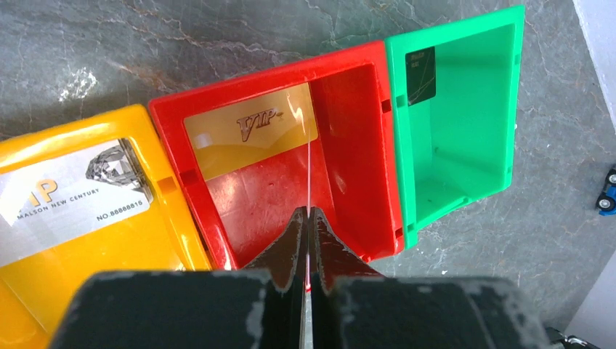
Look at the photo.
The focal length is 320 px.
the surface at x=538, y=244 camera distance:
0.521 m
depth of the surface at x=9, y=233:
0.164 m
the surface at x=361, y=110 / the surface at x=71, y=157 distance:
0.162 m
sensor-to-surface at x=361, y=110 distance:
0.191 m
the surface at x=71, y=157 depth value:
0.165 m
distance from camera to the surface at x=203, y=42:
0.195 m
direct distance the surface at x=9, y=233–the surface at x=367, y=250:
0.224 m
